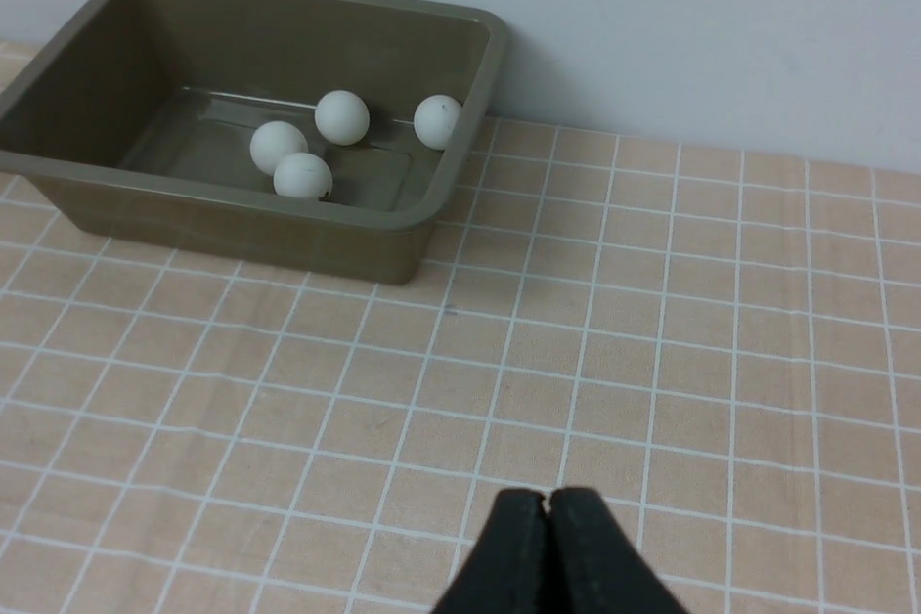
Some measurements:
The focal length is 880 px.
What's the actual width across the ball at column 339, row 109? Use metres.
0.039 m
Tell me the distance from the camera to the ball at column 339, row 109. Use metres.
0.649 m
